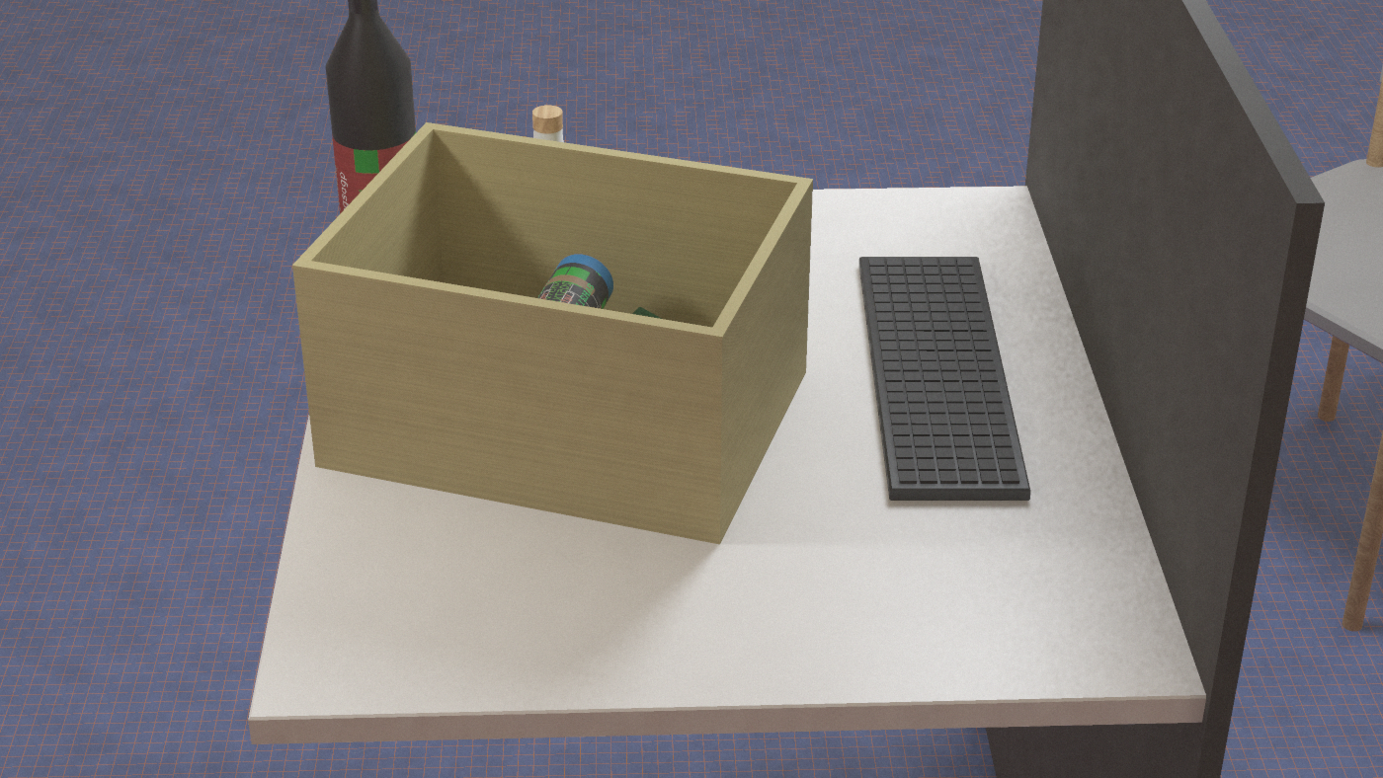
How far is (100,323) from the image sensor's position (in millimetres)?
3765

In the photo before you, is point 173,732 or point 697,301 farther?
point 173,732

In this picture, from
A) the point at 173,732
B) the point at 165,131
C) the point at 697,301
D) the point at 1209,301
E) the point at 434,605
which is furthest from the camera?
the point at 165,131

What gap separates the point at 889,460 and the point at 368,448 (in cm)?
48.7

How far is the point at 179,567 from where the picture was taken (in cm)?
319.3

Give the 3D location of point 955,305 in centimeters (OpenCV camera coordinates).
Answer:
(27.6, -8.7, 227.7)

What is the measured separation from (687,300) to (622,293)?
6.8 centimetres

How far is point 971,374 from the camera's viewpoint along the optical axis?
2165 millimetres

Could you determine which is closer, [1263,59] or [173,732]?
[173,732]

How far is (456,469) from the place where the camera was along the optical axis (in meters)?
2.008

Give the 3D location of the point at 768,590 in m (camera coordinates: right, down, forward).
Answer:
(0.067, 0.177, 1.904)

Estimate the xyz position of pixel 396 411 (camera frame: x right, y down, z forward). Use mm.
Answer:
(-270, 20, 1993)

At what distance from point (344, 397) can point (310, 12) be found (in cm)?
305.0

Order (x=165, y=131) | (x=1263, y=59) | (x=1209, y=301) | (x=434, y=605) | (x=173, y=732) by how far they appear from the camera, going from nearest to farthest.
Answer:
(x=1209, y=301), (x=434, y=605), (x=173, y=732), (x=165, y=131), (x=1263, y=59)

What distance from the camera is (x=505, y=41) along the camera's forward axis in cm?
475.0

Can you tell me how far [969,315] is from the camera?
2260 millimetres

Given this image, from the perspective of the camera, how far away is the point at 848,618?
1.872m

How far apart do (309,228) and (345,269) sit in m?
2.161

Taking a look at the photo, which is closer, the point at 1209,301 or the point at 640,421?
the point at 1209,301

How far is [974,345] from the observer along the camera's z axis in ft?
7.256

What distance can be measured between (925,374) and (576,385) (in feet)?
1.370

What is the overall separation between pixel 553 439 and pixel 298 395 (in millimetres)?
1704

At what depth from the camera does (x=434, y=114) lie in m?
4.452
